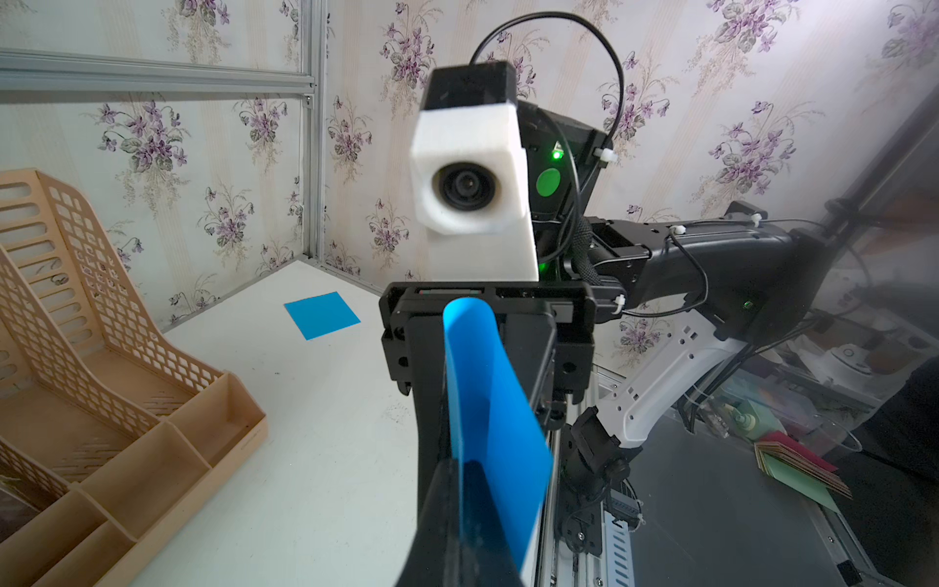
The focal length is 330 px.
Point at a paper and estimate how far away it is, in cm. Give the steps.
Position in the image: (321, 314)
Edge pixels: (295, 322), (347, 305)
Apparent span = √((347 - 295)² + (322 - 305)²) = 55 px
True span ≈ 11.3 cm
Distance from the camera = focal length × true span / apparent span = 330 × 11.3 / 55 = 67.8 cm
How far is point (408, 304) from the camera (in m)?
0.16
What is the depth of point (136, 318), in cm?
46.2
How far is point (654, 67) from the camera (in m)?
0.57
